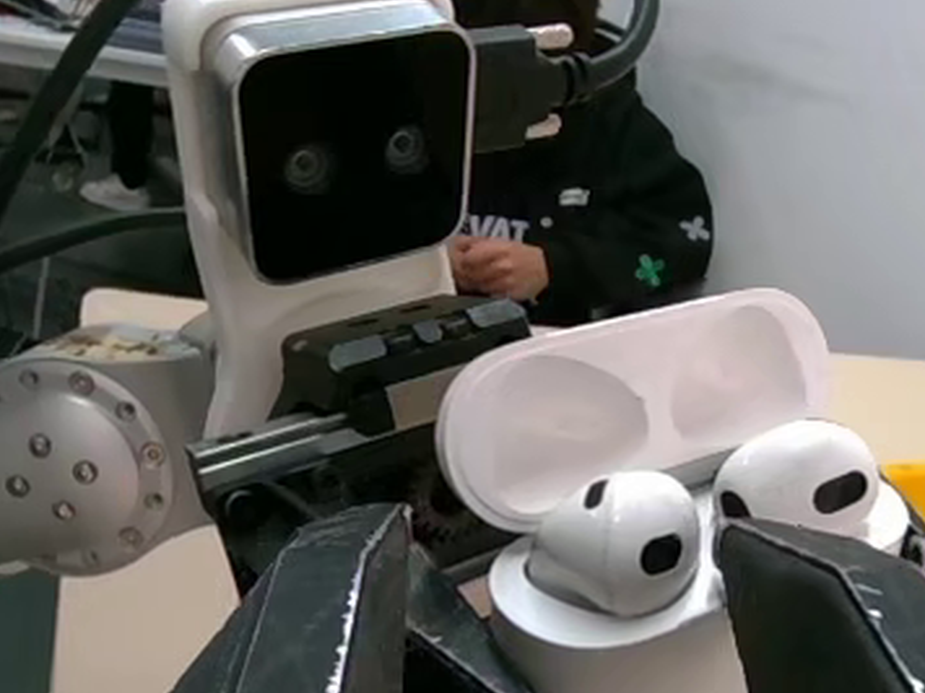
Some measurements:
### How far is the white case @ column 671, row 388 from where the picture was taken?
5.1 inches

### Judging by the image, how wide do you think the earbud @ column 619, row 548 is?
0.7 inches

### Tell me how far it is between the white case @ column 671, row 388 and the earbud @ column 619, row 548.
1.2 inches

### Distance of the earbud @ column 619, row 548 from the lens?
4.3 inches

